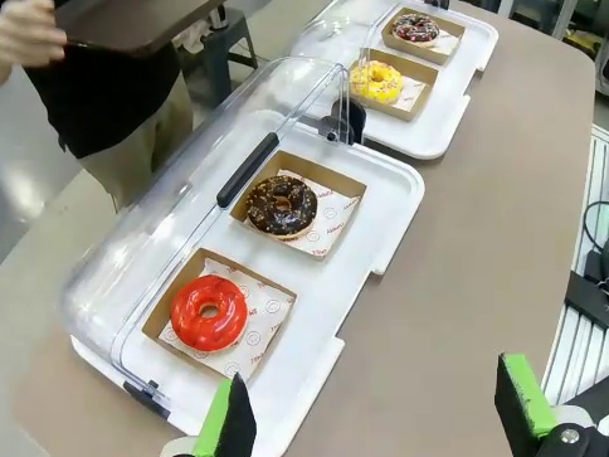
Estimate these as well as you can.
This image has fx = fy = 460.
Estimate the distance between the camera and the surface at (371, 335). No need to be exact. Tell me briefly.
53 cm, roughly.
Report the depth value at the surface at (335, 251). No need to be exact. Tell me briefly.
Depth: 59 cm.
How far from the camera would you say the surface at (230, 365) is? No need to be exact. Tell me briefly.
That's 50 cm.
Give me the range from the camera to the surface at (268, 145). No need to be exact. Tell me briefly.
Depth: 43 cm.
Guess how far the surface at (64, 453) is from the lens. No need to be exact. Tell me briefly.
Somewhere near 45 cm.
